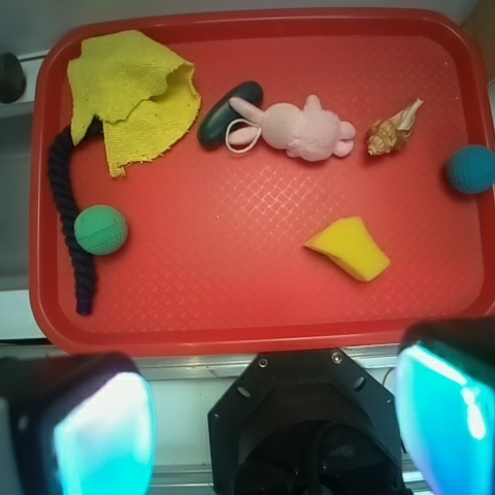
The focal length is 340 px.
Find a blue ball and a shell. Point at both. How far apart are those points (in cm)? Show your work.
Blue ball: pixel (474, 168), depth ≈ 26.3 cm
Shell: pixel (392, 131), depth ≈ 26.5 cm
Gap across the image ≈ 7.2 cm
Depth gap = 26.5 - 26.3 = 0.2 cm
Straight-line distance = √(gap across the image² + depth gap²) = √(7.2² + 0.2²) = 7.2 cm
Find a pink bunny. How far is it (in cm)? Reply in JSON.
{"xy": [304, 129], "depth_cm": 26.3}
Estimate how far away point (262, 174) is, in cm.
29.0
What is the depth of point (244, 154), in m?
0.29
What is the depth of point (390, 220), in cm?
29.0
